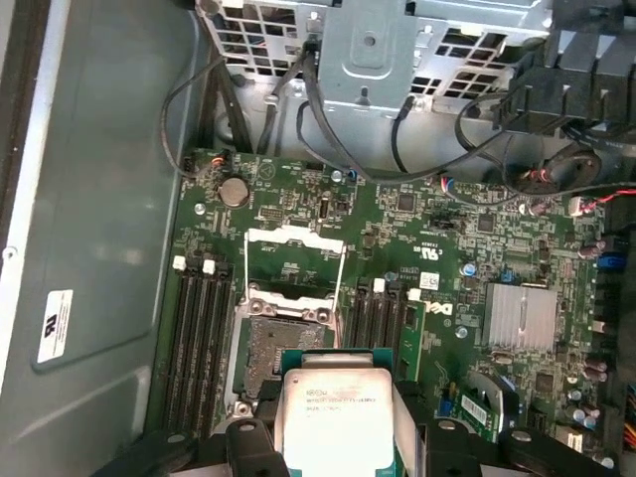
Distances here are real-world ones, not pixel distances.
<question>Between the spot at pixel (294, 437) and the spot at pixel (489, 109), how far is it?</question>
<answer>About 273mm.</answer>
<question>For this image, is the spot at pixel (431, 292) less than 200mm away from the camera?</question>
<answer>No.</answer>
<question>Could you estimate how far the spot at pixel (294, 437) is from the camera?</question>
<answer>About 151mm.</answer>
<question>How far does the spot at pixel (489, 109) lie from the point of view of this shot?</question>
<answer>About 302mm.</answer>
